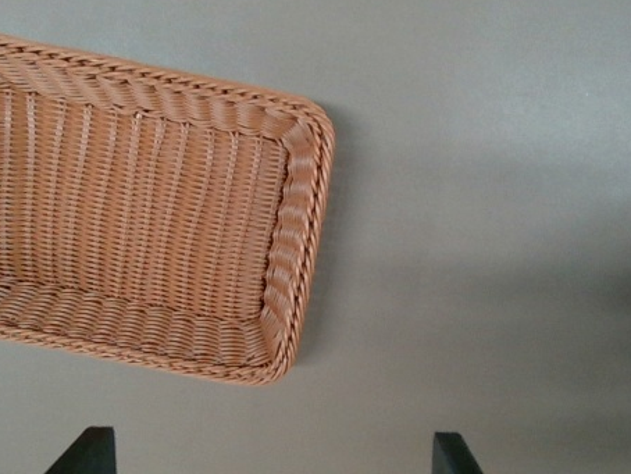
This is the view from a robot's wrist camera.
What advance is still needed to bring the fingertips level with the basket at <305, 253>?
285mm
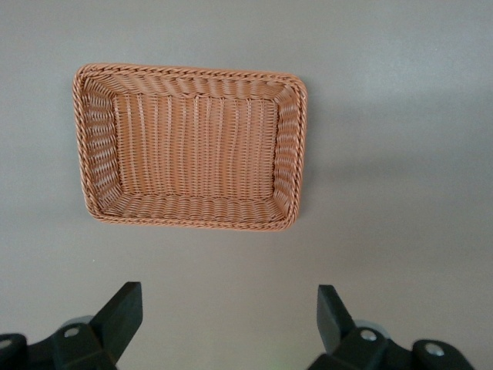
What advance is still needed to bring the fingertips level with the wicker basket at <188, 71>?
287mm
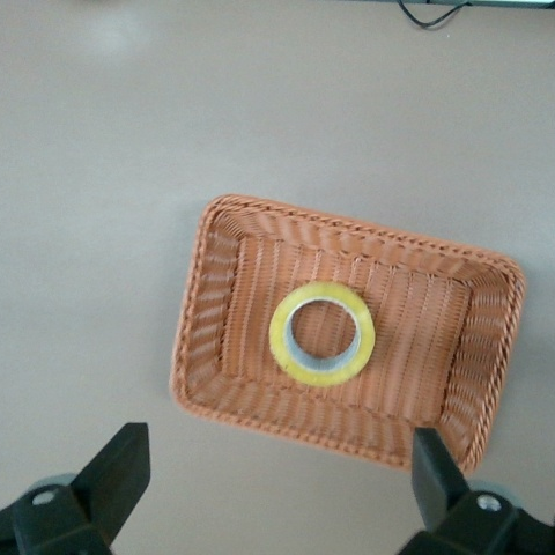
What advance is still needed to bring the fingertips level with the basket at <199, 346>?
347mm
